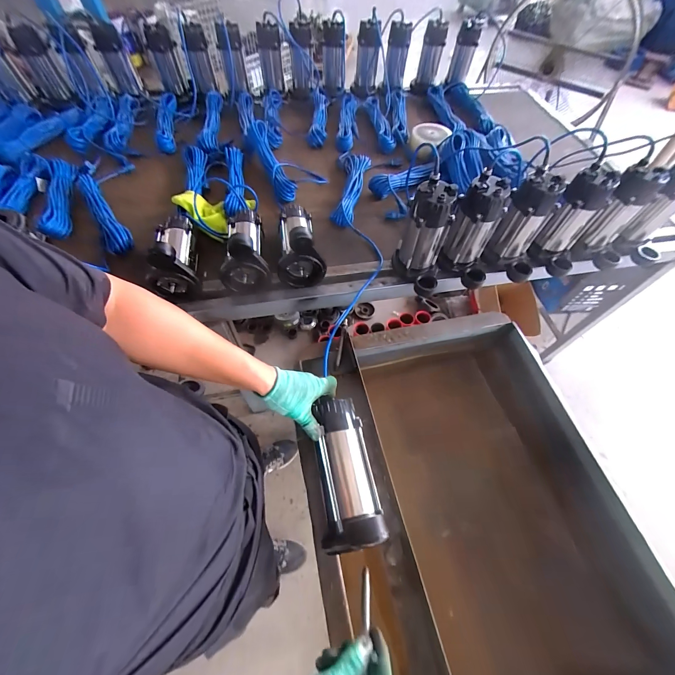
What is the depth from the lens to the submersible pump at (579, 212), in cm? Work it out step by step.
Edge pixels: (606, 165), (546, 270)
True size parallel to the image plane ≈ 31.0 cm
Apparent size = √((606 - 546)² + (270 - 165)²) = 121 px
Focal length ≈ 300 px
Distance = focal length × true size / apparent size = 300 × 31.0 / 121 = 76.9 cm
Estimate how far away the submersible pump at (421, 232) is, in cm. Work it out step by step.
Edge pixels: (443, 180), (404, 279)
True size parallel to the image plane ≈ 25.6 cm
Apparent size = √((443 - 404)² + (279 - 180)²) = 106 px
Distance = focal length × true size / apparent size = 300 × 25.6 / 106 = 72.5 cm
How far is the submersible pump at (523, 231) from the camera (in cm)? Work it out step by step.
Edge pixels: (557, 175), (507, 274)
True size parallel to the image plane ≈ 28.2 cm
Apparent size = √((557 - 507)² + (274 - 175)²) = 111 px
Distance = focal length × true size / apparent size = 300 × 28.2 / 111 = 76.2 cm
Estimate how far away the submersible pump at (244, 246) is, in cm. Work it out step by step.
Edge pixels: (237, 213), (250, 292)
True size parallel to the image plane ≈ 20.7 cm
Apparent size = √((250 - 237)² + (292 - 213)²) = 80 px
Distance = focal length × true size / apparent size = 300 × 20.7 / 80 = 77.6 cm
